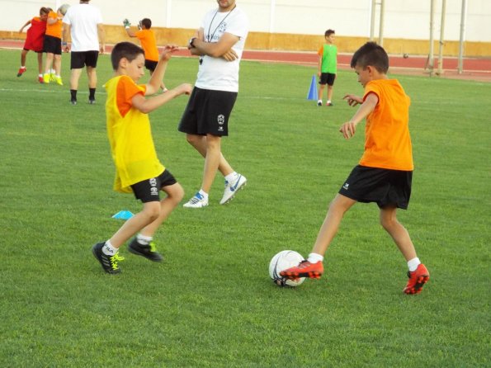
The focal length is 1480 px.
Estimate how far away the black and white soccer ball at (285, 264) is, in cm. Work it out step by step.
Endpoints: (286, 249), (286, 286)
True size ≈ 22.8 cm
Apparent size = 286 - 249 = 37 px
Distance from the camera = focal length · true size / apparent size = 1480 · 22.8 / 37 = 912.0 cm
